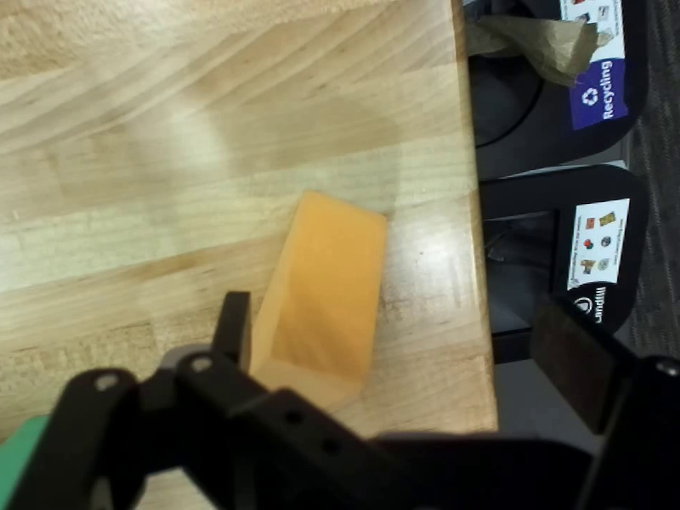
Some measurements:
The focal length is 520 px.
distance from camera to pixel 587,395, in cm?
about 13.7 cm
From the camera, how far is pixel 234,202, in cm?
about 21.5 cm
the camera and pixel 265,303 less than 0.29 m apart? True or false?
true
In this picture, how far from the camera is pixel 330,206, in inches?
about 8.5 in
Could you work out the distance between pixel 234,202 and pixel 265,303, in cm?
about 4.4 cm
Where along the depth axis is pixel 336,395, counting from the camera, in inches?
about 7.5 in
